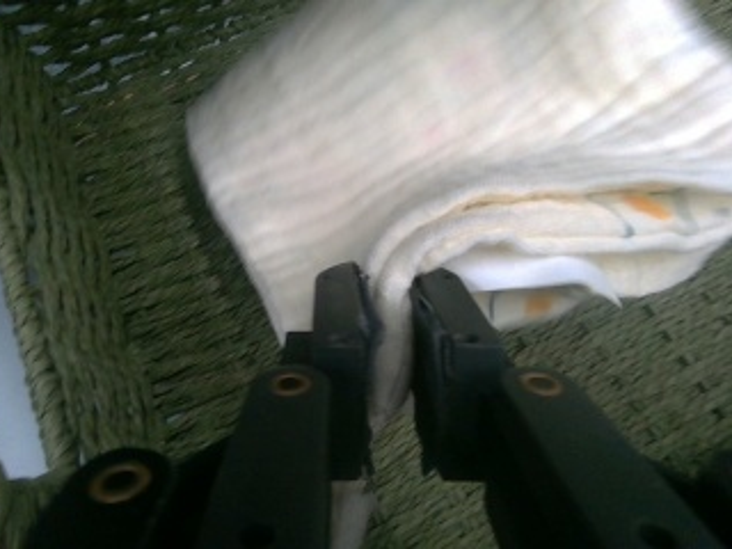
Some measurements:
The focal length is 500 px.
So is the cloth at (497, 117) further from the camera than 4 in, would you say? Answer yes or no.
Answer:
yes
